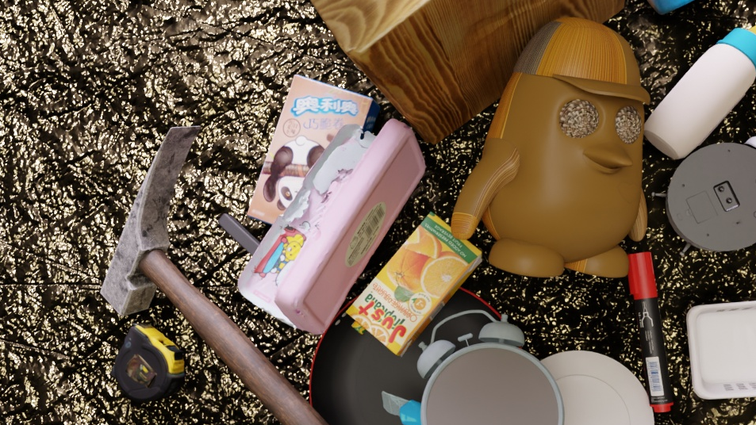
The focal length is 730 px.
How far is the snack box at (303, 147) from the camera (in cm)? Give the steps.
Endpoints: (320, 81), (271, 223)
Real size ≈ 15.1 cm
Size in the image = √((320 − 271)² + (223 − 81)²) = 150 px
Distance from the camera = focal length × real size ÷ size in the image = 730 × 15.1 ÷ 150 = 73.5 cm
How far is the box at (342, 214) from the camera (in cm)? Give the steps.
Endpoints: (397, 120), (273, 317)
Real size ≈ 21.0 cm
Size in the image = √((397 − 273)² + (317 − 120)²) = 233 px
Distance from the camera = focal length × real size ÷ size in the image = 730 × 21.0 ÷ 233 = 65.8 cm
